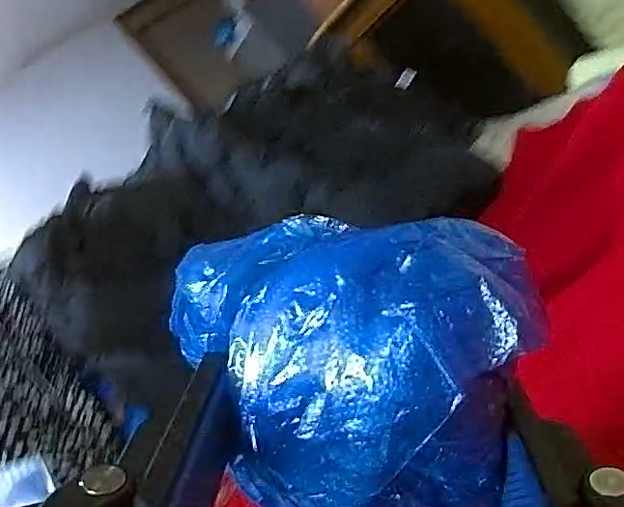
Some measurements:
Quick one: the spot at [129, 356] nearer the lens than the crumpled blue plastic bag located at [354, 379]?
no
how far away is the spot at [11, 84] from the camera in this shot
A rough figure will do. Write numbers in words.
four hundred thirteen centimetres
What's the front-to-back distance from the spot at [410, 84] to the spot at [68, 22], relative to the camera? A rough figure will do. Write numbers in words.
three hundred eighteen centimetres
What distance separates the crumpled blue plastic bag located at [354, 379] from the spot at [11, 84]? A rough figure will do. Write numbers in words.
four hundred eighty-eight centimetres
